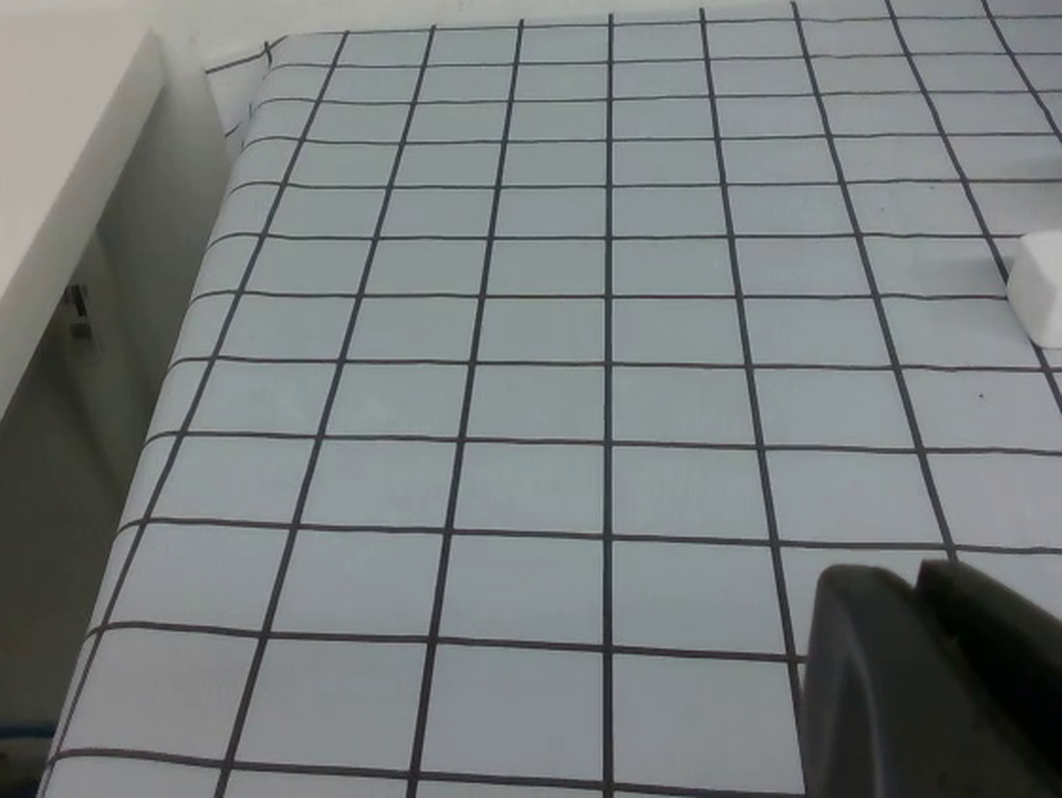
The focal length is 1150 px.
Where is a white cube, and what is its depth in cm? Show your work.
Location: (1034, 286)
Endpoints: (1034, 233), (1034, 341)
Apparent size = 341 - 233 = 108 px
Physical size ~ 3.7 cm
Depth = focal length * physical size / apparent size = 1150 * 3.7 / 108 = 39.4 cm
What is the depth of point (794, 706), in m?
0.285
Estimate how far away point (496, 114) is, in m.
0.532
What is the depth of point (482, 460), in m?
0.357
